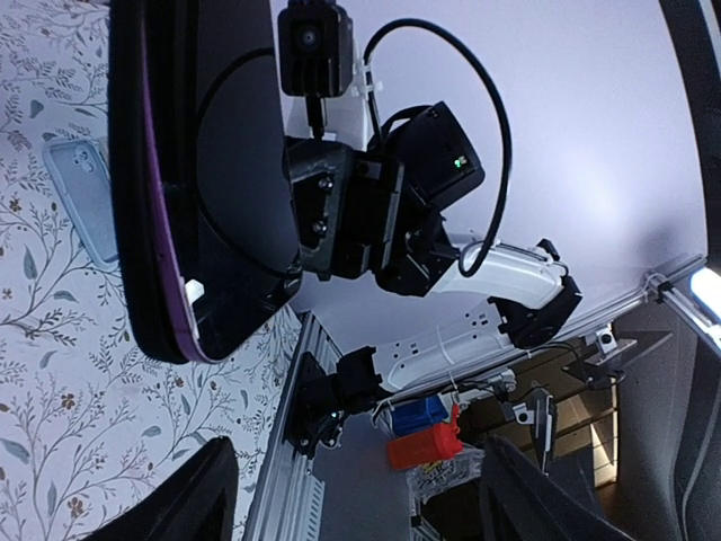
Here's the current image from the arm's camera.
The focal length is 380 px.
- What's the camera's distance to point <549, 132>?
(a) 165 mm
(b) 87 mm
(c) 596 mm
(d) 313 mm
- c
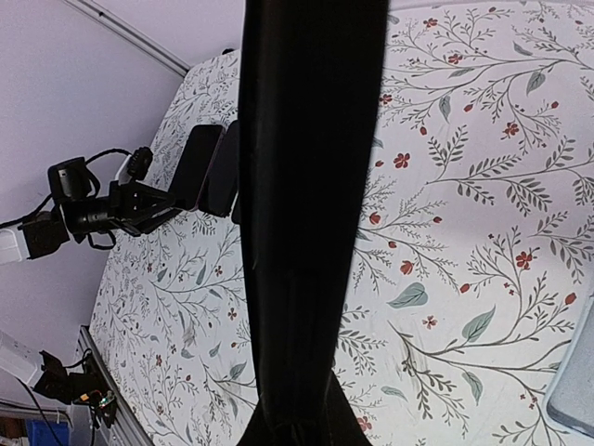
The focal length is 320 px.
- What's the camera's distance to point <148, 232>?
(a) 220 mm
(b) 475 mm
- b
